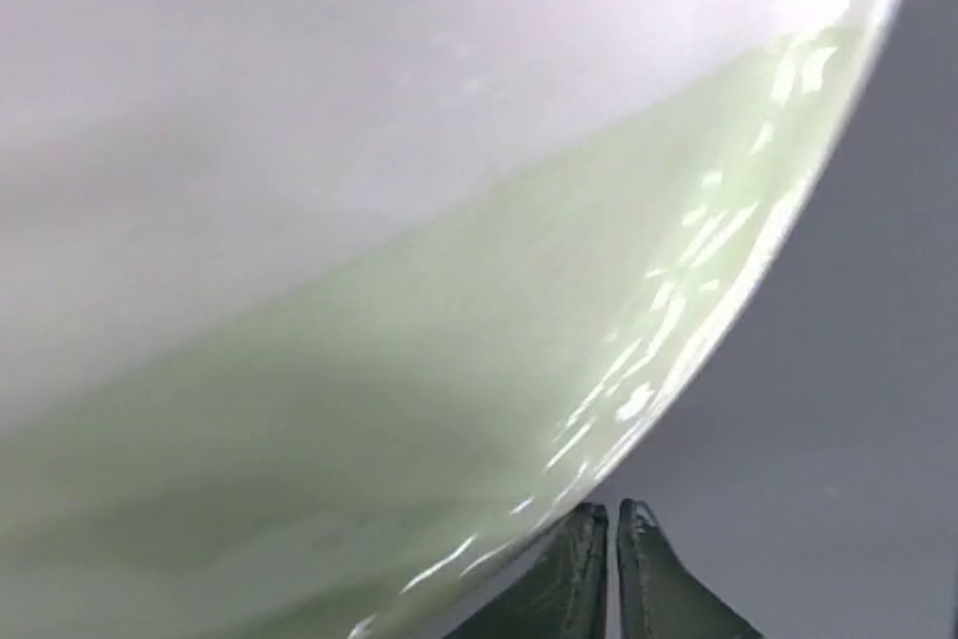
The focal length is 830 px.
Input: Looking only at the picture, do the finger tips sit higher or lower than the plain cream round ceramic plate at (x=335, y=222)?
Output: lower
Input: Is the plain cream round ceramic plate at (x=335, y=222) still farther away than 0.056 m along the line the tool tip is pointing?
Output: nope
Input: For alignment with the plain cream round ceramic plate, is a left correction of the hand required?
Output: yep
